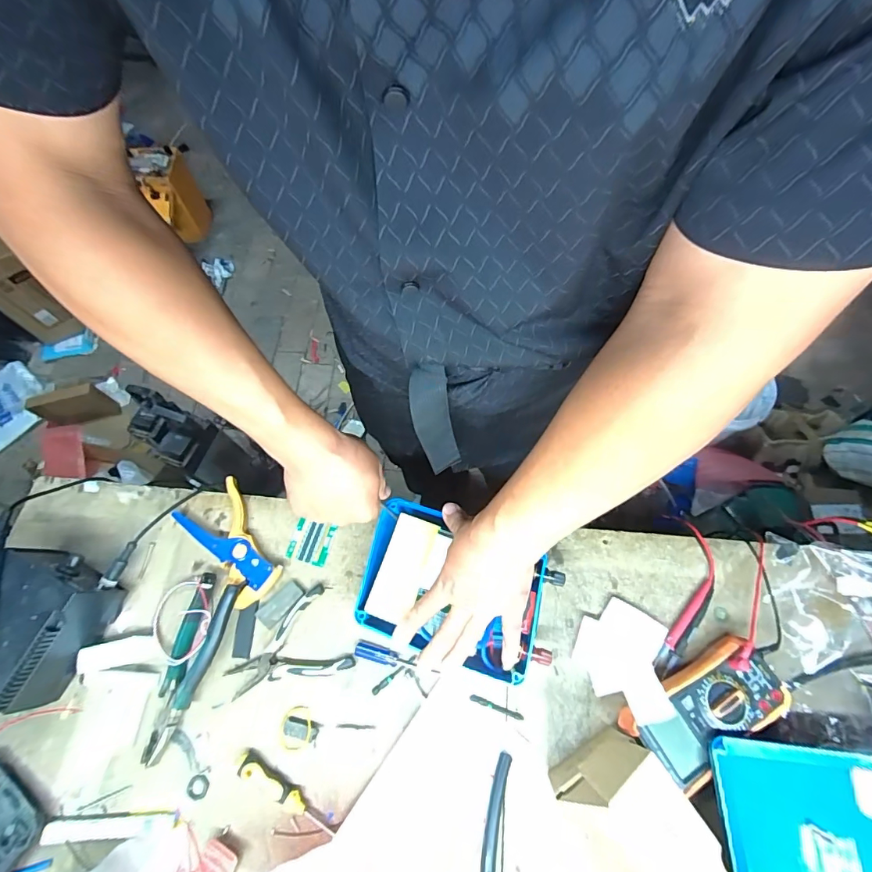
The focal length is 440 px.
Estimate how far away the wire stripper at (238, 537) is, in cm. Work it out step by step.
Edges: (178, 510), (242, 609)
Physical span across the view ≈ 15.6 cm
Apparent span = √((242 − 178)² + (609 − 510)²) = 118 px
Depth = focal length × physical span ÷ apparent span = 440 × 15.6 ÷ 118 = 58.2 cm
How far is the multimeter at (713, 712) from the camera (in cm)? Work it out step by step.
Edges: (657, 757), (766, 662)
Physical span across the view ≈ 15.9 cm
Apparent span = √((766 − 657)² + (757 − 662)²) = 145 px
Depth = focal length × physical span ÷ apparent span = 440 × 15.9 ÷ 145 = 48.2 cm
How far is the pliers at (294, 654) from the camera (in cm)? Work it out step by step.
Edges: (223, 676), (356, 638)
Physical span across the view ≈ 16.8 cm
Apparent span = √((356 − 223)² + (676 − 638)²) = 138 px
Depth = focal length × physical span ÷ apparent span = 440 × 16.8 ÷ 138 = 53.6 cm
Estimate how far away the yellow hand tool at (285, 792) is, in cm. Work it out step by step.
Edges: (241, 757), (333, 834)
Physical span across the view ≈ 13.1 cm
Apparent span = √((333 − 241)² + (834 − 757)²) = 120 px
Depth = focal length × physical span ÷ apparent span = 440 × 13.1 ÷ 120 = 48.0 cm
